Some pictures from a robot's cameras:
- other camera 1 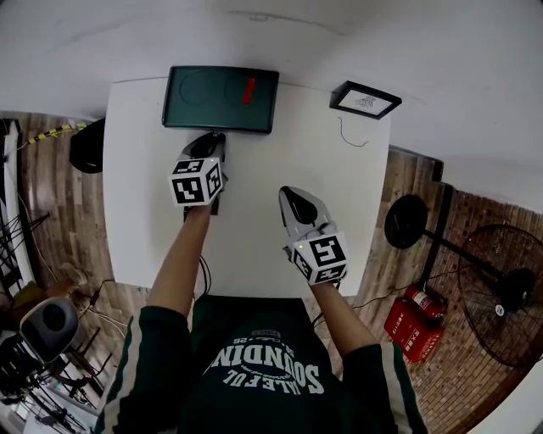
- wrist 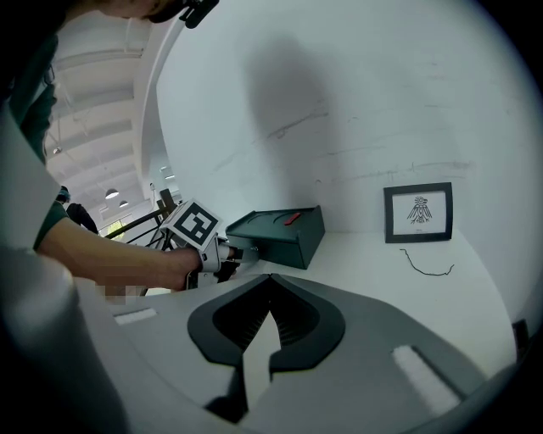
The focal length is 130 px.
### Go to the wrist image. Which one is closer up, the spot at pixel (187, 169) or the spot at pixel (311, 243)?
the spot at pixel (311, 243)

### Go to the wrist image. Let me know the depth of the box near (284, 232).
26.1 cm

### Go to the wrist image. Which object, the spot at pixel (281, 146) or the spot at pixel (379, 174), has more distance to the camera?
the spot at pixel (281, 146)

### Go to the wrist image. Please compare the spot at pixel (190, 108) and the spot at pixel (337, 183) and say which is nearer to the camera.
the spot at pixel (337, 183)

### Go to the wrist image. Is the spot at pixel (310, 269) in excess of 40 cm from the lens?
no

